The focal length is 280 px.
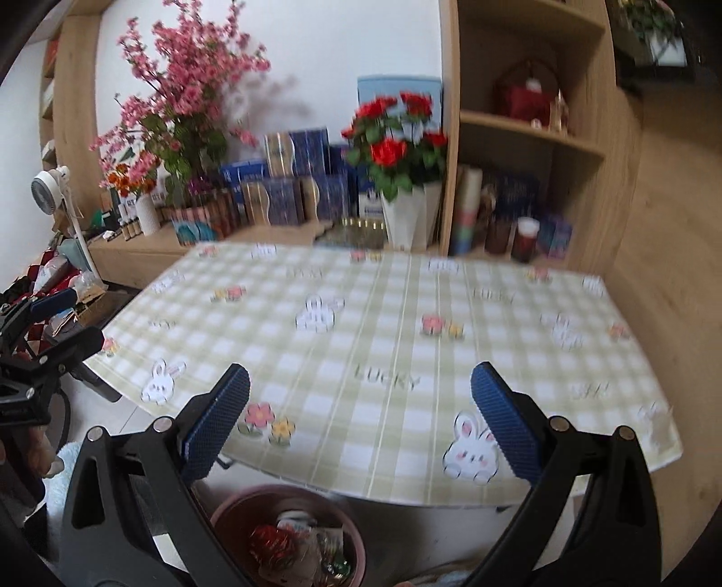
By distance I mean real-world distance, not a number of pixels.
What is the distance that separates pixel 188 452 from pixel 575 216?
0.94 meters

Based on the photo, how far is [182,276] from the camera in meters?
0.64

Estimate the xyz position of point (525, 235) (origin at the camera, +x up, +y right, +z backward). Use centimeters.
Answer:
(14.7, 44.7, -65.3)

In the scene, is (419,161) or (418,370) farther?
(419,161)

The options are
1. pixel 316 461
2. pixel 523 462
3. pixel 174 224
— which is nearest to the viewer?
pixel 523 462

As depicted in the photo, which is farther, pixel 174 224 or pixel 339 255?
pixel 174 224

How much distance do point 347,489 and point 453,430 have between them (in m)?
0.15

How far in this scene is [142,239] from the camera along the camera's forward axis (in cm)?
101.7

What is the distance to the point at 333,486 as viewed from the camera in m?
0.25

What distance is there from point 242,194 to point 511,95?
3.301ft

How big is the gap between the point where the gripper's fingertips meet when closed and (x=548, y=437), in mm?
88

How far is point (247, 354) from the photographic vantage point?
0.42m

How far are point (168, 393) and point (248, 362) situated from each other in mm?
151

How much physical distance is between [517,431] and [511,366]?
0.37 metres

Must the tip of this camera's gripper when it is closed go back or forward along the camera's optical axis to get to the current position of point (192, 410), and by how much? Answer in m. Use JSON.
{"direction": "back", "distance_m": 0.055}

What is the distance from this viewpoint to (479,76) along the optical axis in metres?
0.65

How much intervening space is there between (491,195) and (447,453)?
757 millimetres

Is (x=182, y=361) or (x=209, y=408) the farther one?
(x=182, y=361)

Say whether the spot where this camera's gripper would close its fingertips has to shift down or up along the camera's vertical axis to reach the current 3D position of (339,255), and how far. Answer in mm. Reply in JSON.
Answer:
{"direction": "up", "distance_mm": 119}

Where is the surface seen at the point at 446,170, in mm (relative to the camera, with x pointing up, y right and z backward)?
(294, 208, -618)

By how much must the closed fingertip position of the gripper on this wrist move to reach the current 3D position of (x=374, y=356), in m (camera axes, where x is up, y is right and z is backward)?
(-0.065, 0.018, -0.288)

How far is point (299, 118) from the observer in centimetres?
90.4

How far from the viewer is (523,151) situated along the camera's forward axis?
761 mm

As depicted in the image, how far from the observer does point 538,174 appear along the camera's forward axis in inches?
30.96

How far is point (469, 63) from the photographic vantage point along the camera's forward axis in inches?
24.81

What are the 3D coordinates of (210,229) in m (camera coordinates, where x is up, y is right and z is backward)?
(0.202, -0.512, -0.825)

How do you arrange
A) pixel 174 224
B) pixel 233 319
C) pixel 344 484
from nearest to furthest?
pixel 344 484
pixel 233 319
pixel 174 224
